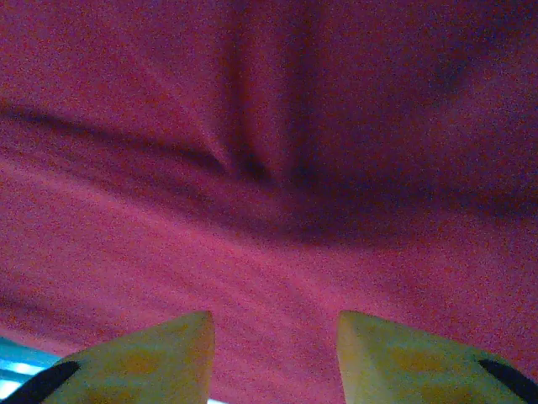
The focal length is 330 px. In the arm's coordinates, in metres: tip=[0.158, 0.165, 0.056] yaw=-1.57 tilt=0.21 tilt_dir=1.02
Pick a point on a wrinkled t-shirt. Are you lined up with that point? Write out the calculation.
Wrinkled t-shirt: pixel (277, 210)
Where the gripper would land: (294, 252)
Offset right in the image ≈ -0.007 m
Offset up in the image ≈ 0.017 m
Image right, in the arm's axes = (cos(yaw), sin(yaw)) = (cos(-1.57), sin(-1.57)) = (0.001, -1.000)
Image up, in the arm's axes = (-sin(yaw), cos(yaw)) = (1.000, 0.001)
Move = offset right × image right + offset up × image up = -0.007 × (0.001, -1.000) + 0.017 × (1.000, 0.001) = (0.017, 0.007) m
Goal = tip + move = (0.158, 0.165) + (0.017, 0.007) = (0.175, 0.172) m
Length of the move = √(0.017² + 0.007²) = 0.018 m
Lined up (within 0.02 m)? 0.018 < 0.02, so yes
